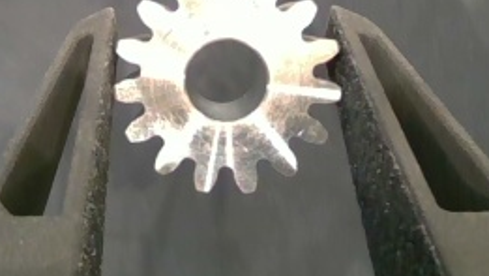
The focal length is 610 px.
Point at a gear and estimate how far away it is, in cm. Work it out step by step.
Location: (237, 132)
Edges: (139, 76), (336, 84)
Apparent size = √((336 - 139)² + (84 - 76)²) = 197 px
Actual size ≈ 3.5 cm
Depth = focal length · actual size / apparent size = 610 · 3.5 / 197 = 10.8 cm
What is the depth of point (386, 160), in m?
0.09
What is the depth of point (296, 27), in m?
0.11
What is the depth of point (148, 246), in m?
0.21
